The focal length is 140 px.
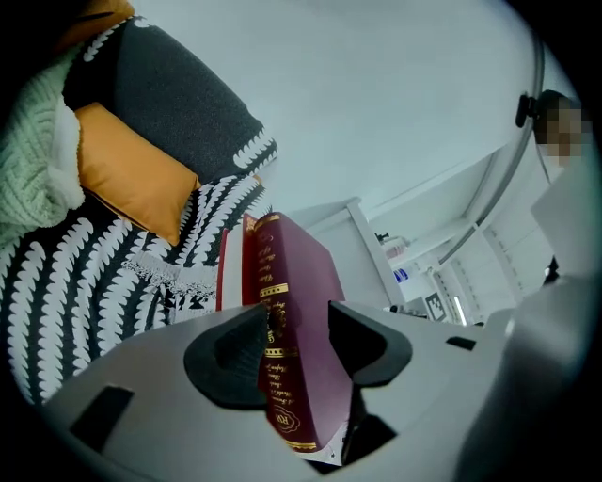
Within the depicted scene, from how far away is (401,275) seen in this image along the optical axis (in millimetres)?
506

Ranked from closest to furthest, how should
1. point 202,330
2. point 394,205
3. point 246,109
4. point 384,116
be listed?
point 202,330, point 246,109, point 384,116, point 394,205

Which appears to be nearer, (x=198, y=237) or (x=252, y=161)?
(x=198, y=237)

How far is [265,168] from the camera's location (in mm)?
457

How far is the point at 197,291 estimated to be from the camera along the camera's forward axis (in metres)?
0.17

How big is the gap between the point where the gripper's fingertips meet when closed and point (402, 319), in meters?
0.07

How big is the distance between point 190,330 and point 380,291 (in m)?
0.54

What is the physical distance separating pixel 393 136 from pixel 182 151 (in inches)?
26.50

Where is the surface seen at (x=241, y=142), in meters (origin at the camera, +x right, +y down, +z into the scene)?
(-0.141, -0.234, 0.303)

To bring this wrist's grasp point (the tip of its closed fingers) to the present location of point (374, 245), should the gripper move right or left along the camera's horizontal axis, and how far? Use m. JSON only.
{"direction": "right", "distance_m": 0.292}

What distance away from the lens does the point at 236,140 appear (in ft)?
0.97

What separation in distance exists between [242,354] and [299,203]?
595 millimetres

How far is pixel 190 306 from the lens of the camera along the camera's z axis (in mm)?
166

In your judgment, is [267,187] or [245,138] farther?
[267,187]

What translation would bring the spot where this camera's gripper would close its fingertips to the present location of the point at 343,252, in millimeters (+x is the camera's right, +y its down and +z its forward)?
(188, 17, 477)

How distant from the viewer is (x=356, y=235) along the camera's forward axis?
0.58m

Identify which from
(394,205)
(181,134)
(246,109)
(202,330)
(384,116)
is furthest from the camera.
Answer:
(394,205)

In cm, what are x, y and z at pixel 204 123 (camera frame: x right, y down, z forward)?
(-21.3, -25.7, 23.7)

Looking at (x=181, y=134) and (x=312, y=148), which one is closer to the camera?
(x=181, y=134)

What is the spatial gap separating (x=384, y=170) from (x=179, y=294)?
2.573 feet

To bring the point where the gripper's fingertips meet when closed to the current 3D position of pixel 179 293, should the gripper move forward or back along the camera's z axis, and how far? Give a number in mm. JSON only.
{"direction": "forward", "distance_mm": 89}

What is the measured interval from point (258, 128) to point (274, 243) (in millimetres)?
340

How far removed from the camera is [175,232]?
0.741 feet

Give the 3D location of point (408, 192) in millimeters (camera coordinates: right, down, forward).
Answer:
(624, -248, 663)

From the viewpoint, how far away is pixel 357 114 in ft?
1.14

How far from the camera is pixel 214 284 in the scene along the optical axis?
6.77 inches

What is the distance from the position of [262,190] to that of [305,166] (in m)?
0.21
